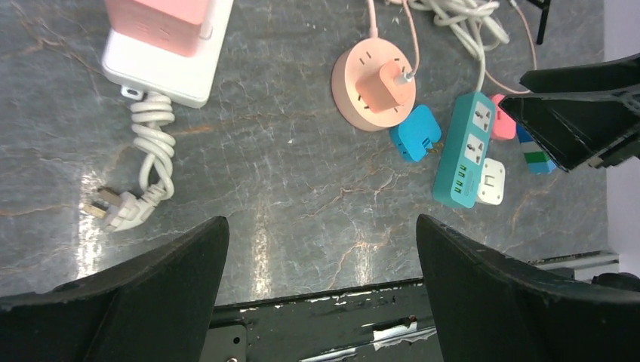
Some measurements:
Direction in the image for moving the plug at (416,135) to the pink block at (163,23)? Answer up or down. Up.
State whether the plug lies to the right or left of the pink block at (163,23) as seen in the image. Right.
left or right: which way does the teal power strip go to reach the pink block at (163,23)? Left.
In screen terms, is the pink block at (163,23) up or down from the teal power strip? Up.
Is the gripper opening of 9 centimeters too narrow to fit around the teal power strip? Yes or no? No.
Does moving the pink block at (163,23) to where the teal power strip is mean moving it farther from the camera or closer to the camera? Farther.
